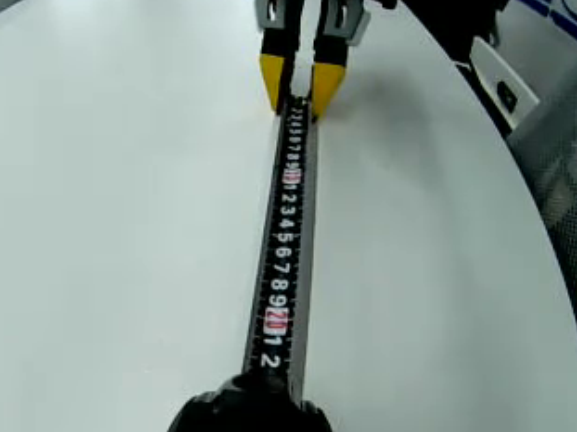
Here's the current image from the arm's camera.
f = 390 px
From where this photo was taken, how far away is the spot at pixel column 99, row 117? About 32.1 cm.
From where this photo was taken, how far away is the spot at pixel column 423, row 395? About 16.2 cm.
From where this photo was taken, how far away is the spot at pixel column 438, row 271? About 21.4 cm.
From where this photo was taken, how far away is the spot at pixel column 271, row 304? About 18.9 cm.
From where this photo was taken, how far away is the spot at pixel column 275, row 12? About 28.2 cm.
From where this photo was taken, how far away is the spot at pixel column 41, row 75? About 41.7 cm.
